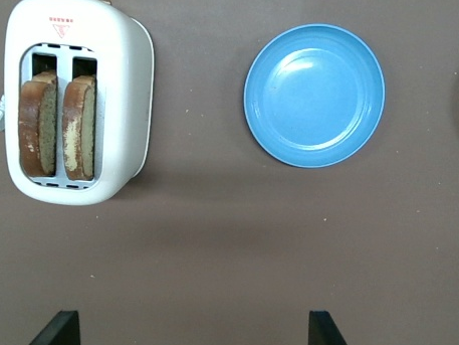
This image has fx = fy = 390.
Query: Determine how far the end effector tips are from the tan bread slice at (79, 102).
Result: 266 mm
Query: In the wrist-mounted camera's picture, how far above or below the tool's aim does the brown-crusted bread slice at (37, 106) appear?
Result: up: 106 mm
Query: Say whether the brown-crusted bread slice at (37, 106) is left of the gripper. Reply YES or NO.
Result: YES
